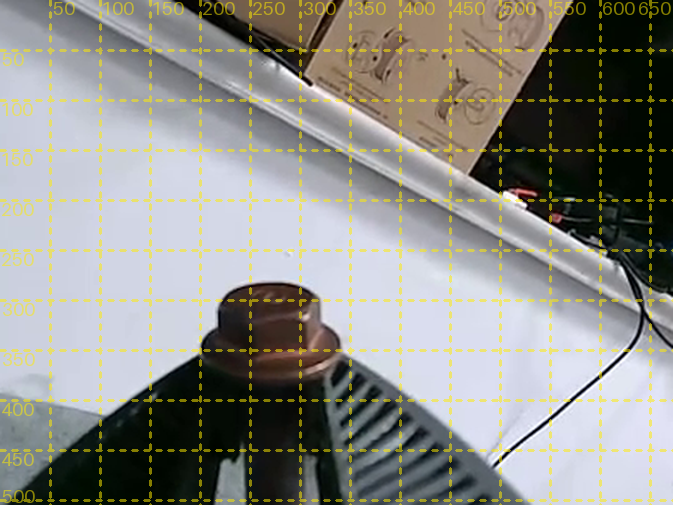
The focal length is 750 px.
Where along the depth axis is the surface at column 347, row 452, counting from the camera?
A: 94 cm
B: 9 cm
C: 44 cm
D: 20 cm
B
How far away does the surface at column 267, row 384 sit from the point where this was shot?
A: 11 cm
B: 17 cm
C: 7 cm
A
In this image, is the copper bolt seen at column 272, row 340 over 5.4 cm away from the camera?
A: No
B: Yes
B
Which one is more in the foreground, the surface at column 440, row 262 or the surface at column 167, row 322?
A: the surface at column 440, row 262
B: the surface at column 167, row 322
B
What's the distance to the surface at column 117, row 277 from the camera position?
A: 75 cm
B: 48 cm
B
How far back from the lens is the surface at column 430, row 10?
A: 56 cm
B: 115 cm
A
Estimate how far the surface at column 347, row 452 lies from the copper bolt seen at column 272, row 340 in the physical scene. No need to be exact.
2 cm
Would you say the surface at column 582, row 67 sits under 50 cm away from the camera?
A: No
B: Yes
A
